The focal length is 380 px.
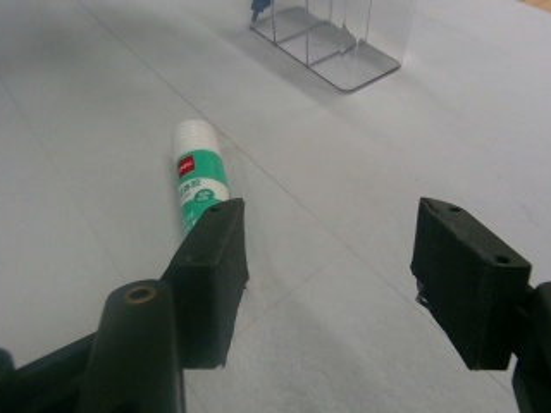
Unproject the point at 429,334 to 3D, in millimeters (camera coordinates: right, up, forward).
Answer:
(65, -54, 154)

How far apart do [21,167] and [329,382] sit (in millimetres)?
214

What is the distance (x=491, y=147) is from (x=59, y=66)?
12.48 inches

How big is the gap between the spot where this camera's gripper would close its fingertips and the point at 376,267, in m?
0.074

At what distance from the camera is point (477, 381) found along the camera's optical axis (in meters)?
0.142

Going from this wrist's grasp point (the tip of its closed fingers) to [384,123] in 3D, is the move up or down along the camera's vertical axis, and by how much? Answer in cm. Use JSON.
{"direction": "up", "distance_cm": 6.0}

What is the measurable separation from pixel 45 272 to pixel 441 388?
185 mm

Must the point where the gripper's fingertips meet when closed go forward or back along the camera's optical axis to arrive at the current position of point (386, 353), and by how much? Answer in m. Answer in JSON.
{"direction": "forward", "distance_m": 0.039}

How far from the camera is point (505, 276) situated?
0.065 metres

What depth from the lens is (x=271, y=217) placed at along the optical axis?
0.196 m

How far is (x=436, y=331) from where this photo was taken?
0.507 feet

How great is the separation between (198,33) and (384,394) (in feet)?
0.986

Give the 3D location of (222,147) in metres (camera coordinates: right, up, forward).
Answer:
(-0.032, 0.036, 0.231)

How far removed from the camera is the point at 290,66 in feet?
0.917

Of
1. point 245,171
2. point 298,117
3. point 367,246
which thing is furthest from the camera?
point 298,117

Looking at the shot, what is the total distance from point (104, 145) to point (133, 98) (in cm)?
4.7

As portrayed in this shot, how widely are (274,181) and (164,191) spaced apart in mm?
62

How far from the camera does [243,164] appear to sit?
0.221m

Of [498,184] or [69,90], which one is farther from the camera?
[69,90]

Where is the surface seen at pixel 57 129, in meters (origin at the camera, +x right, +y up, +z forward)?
(-0.142, 0.050, 0.251)

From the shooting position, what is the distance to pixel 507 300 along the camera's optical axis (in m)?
0.066

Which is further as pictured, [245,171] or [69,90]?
[69,90]

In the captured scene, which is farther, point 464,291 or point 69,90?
point 69,90

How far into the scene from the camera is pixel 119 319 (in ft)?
0.207

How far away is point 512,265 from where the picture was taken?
0.211 feet

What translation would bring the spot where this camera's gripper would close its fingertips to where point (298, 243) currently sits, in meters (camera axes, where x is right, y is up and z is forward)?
(-0.004, -0.012, 0.074)

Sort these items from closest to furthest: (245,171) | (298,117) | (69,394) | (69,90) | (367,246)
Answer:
(69,394), (367,246), (245,171), (298,117), (69,90)
